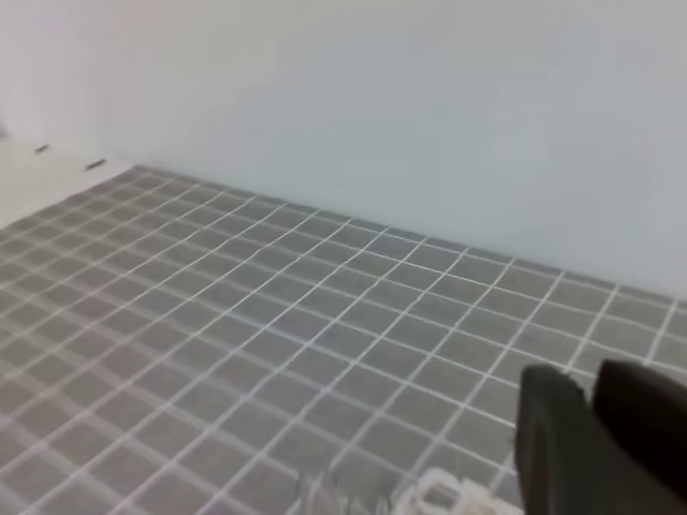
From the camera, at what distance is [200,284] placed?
0.64 metres

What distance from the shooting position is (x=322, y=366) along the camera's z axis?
20.33 inches

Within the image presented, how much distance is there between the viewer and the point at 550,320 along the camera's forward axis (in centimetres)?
54.7

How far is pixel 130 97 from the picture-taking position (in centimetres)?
87.8

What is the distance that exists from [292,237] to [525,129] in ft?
0.87

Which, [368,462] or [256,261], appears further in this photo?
[256,261]

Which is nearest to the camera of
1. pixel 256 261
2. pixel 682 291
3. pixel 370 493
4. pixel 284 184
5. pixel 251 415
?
pixel 370 493

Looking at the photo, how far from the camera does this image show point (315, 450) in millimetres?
442

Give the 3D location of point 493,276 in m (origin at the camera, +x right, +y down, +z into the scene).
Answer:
(0.151, 0.001, 0.612)

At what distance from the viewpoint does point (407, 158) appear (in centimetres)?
66.2

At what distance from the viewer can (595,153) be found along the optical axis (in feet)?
1.80

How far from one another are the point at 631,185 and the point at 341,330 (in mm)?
268

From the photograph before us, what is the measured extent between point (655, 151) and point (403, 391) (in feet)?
0.90

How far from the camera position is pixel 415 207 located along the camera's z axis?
0.69m

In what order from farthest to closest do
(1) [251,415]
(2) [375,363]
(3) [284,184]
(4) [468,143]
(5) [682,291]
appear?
(3) [284,184], (4) [468,143], (5) [682,291], (2) [375,363], (1) [251,415]

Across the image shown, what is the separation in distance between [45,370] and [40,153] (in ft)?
1.95

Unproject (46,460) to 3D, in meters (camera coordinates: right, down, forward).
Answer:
(-0.195, 0.127, 0.451)

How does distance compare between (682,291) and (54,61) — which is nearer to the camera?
(682,291)

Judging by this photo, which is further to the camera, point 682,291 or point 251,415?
point 682,291

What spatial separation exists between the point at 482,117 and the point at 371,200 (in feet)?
0.54

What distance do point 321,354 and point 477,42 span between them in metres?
0.30

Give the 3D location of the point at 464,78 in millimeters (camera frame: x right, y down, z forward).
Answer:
(118, -175, 584)

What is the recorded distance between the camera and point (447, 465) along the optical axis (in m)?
0.42
